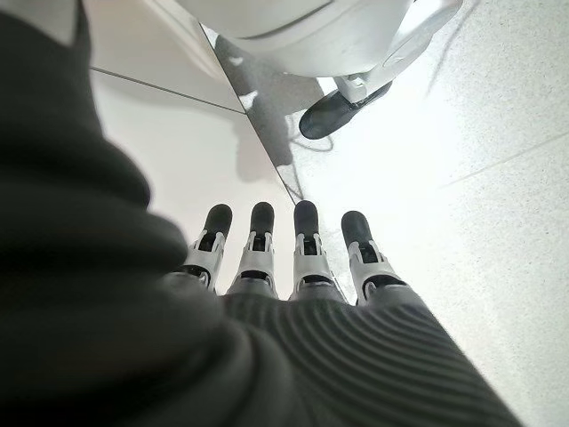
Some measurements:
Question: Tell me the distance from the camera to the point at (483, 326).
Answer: around 549 mm

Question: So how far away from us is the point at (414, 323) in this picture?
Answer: around 66 mm

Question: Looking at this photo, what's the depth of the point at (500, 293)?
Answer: around 533 mm

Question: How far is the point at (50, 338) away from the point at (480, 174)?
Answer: around 653 mm

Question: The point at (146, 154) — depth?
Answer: around 193 mm

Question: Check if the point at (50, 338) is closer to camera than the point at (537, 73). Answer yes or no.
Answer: yes

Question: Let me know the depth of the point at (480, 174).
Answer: around 504 mm

